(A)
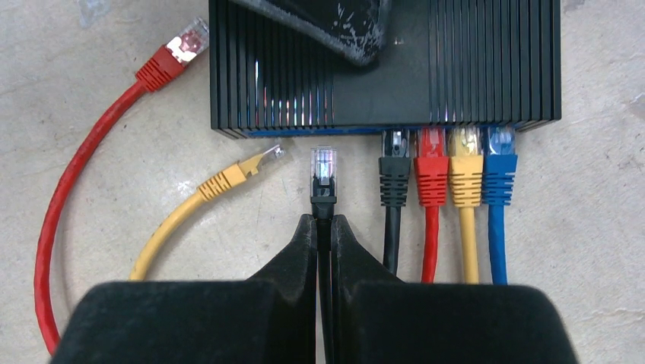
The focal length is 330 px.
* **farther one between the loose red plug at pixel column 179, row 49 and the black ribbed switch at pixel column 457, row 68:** The loose red plug
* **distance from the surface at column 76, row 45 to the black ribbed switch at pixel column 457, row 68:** 18.3 centimetres
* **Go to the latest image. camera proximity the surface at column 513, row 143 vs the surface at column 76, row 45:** The surface at column 513, row 143
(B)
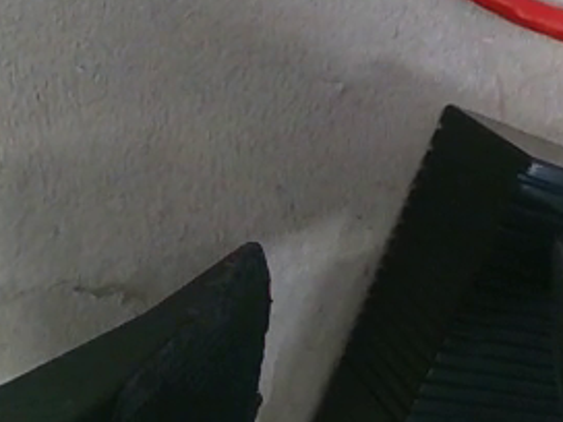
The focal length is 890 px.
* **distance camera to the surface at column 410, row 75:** 15.5 centimetres
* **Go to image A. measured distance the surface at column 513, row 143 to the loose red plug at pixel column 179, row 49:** 15.3 centimetres
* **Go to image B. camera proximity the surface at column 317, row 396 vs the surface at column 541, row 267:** The surface at column 541, row 267
